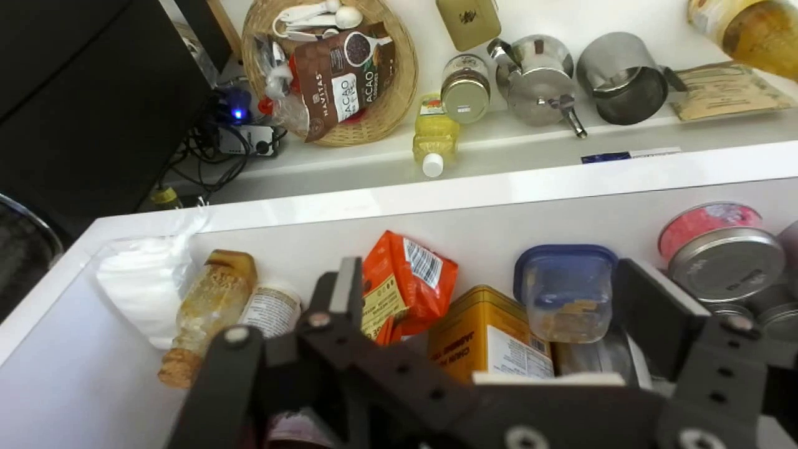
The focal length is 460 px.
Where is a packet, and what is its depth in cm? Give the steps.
Pixel: (345, 63)
Opposite edges: (332, 37), (356, 112)
Apparent size = √((356 - 332)² + (112 - 37)²) = 79 px
Actual size ≈ 11.8 cm
Distance = focal length × actual size / apparent size = 460 × 11.8 / 79 = 68.7 cm
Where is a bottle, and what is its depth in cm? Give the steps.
Pixel: (436, 126)
Opposite edges: (415, 133), (457, 138)
Apparent size = √((457 - 415)² + (138 - 133)²) = 42 px
Actual size ≈ 6.8 cm
Distance = focal length × actual size / apparent size = 460 × 6.8 / 42 = 74.5 cm
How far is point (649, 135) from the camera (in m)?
0.675
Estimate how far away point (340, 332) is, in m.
0.112
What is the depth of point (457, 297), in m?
0.415
